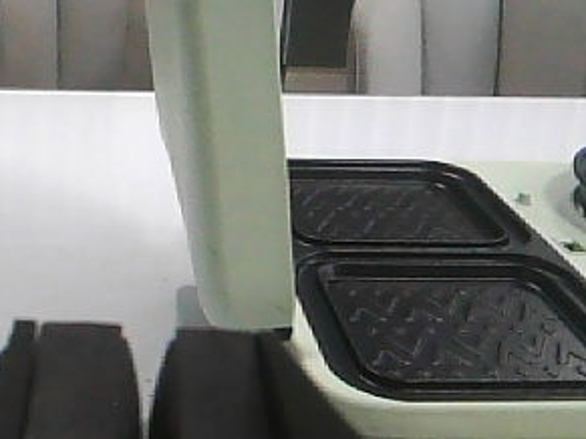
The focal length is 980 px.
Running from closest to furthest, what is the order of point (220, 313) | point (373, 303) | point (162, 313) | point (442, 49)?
point (220, 313), point (373, 303), point (162, 313), point (442, 49)

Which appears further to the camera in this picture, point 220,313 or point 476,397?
point 476,397

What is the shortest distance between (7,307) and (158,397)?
44.2cm

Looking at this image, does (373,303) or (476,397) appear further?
(373,303)

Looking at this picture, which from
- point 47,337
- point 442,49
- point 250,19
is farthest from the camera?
point 442,49

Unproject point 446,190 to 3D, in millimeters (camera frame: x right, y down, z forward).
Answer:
(86, -17, 582)

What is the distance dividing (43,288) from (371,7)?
2.873 ft

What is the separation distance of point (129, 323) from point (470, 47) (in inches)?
40.18

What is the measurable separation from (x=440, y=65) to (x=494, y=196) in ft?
2.908

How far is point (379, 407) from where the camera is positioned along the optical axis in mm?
372

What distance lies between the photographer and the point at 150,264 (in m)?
0.585

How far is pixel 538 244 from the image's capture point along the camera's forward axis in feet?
1.681

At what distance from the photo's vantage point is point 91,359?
0.339 feet

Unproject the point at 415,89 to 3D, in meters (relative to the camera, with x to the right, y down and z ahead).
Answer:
(0.168, -0.180, 1.395)

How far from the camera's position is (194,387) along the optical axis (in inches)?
3.98

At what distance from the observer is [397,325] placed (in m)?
0.438

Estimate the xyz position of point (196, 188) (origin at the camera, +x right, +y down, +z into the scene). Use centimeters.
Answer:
(-3.3, -1.0, 33.3)

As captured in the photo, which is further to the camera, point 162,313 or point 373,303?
point 162,313

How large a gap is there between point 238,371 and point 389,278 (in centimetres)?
37.8

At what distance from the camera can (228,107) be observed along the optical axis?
313mm

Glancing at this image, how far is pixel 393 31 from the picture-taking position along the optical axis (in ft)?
4.416

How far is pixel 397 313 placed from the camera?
44.9cm

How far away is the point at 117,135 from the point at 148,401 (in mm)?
374
